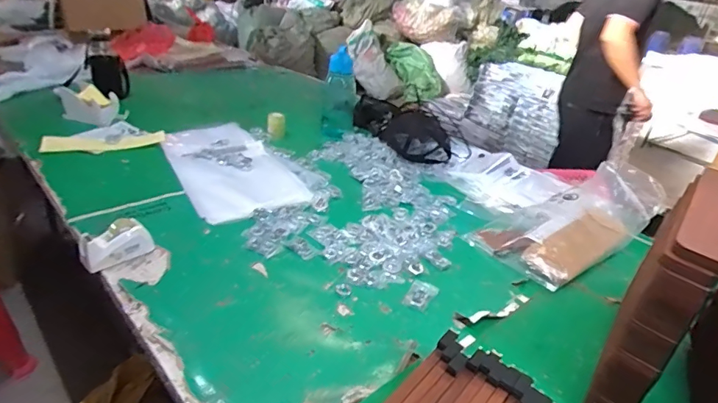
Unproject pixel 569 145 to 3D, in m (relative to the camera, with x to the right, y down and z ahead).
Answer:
(0.916, -0.246, 1.991)

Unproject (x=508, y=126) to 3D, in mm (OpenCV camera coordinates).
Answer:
(922, -465, 2810)

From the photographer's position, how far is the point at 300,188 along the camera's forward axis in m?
1.138

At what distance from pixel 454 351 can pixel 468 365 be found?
0.085 ft

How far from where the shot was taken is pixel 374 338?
0.731 meters

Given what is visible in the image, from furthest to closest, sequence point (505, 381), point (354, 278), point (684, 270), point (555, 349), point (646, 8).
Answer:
point (646, 8) > point (354, 278) > point (555, 349) > point (505, 381) > point (684, 270)

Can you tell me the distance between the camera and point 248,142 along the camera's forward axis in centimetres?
139.2

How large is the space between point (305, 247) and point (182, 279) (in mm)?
245

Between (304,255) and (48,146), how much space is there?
2.486 feet

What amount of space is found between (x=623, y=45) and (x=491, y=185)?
91.8 cm

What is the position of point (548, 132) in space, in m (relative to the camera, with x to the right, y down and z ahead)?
(1.096, -0.398, 2.640)

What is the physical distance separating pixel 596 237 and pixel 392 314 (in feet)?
1.778

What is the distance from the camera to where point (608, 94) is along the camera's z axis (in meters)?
1.840

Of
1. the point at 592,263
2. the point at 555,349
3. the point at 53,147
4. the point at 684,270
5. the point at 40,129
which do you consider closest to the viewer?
the point at 684,270

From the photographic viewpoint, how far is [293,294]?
797 millimetres

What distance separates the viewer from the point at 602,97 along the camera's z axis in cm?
185.7

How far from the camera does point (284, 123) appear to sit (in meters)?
1.490

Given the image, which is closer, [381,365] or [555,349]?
[381,365]

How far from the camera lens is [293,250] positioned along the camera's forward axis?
3.028ft

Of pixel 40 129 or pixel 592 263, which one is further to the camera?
pixel 40 129

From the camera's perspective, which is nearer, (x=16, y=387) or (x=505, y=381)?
(x=505, y=381)

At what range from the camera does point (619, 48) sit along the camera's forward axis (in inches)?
68.02

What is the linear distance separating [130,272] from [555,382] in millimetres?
737
